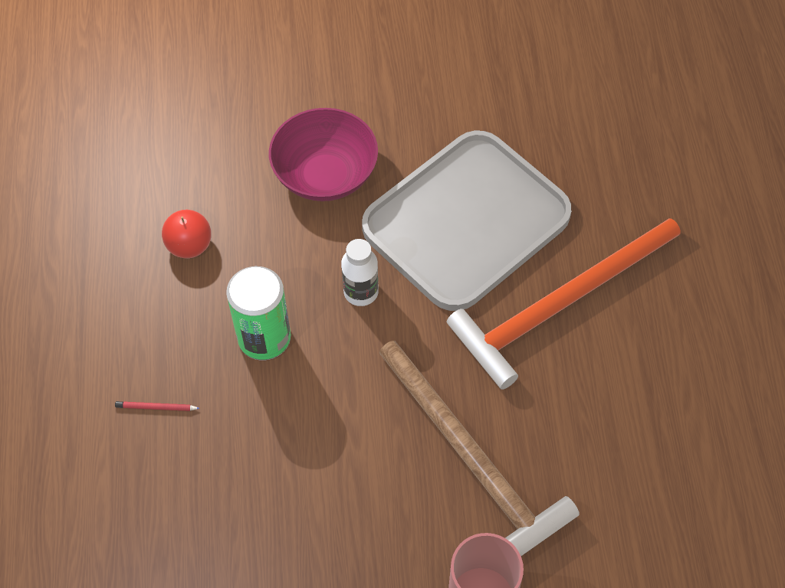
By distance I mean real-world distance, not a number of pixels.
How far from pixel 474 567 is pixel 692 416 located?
1.067 feet

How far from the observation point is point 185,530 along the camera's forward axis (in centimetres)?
150.4

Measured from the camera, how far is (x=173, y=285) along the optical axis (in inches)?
65.57

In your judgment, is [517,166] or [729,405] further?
[517,166]

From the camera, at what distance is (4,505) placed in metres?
1.522

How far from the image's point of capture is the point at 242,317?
1519mm

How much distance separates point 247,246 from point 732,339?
0.620 meters

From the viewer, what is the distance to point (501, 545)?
4.574 ft

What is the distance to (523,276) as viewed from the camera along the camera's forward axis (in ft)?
5.474

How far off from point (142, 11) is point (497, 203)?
0.599 meters

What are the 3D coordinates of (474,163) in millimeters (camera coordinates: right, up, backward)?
(109, 174, -1752)

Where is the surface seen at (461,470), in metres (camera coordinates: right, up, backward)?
(0.080, -0.207, -1.538)

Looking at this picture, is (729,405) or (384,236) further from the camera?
(384,236)

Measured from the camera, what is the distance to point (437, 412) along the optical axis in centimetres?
154.9

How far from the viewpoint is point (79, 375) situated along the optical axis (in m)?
1.604

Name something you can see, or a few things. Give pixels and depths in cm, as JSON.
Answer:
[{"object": "bottle", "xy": [359, 273], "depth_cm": 158.5}]

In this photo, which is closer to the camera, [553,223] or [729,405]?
[729,405]

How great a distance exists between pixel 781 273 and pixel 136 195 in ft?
2.757
